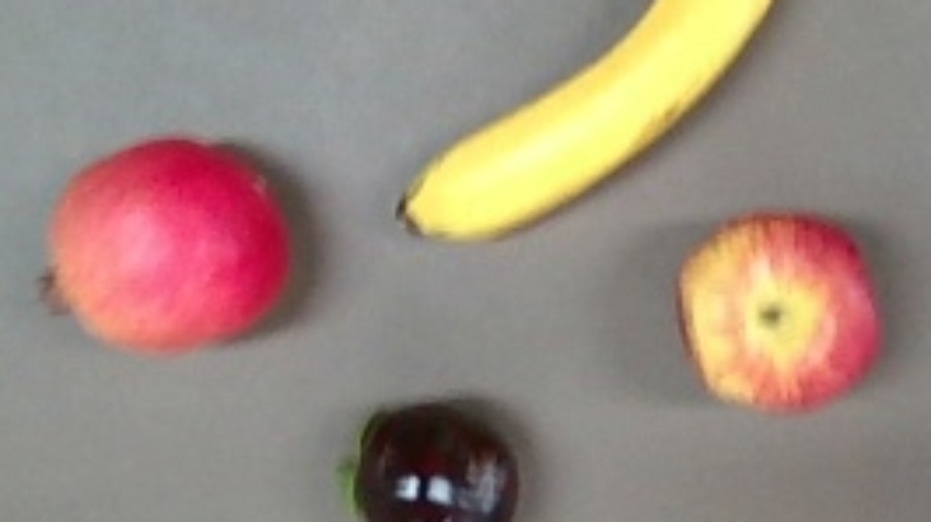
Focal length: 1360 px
1. If the banana and the apple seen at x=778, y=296 traded places, would the banana then be on the right or left of the apple in the photo?
Right
2. Were this image turned on its side clockwise, would the banana be shown above or below the apple?
Above
